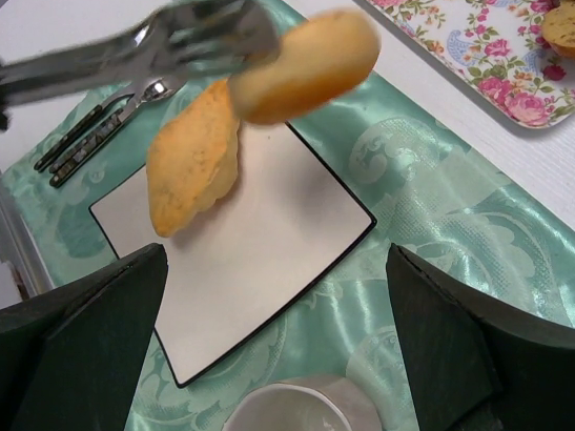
Is the camera closer to pixel (513,340) than to pixel (135,126)? Write 1 for yes and 0 for no. 1
what depth is the tray at (451,24) at
(Use "NOT_FOUND" if it's out of view.) It's about 36.9 centimetres away.
Find the depth of pixel (504,115). Looks like 33.3 centimetres.
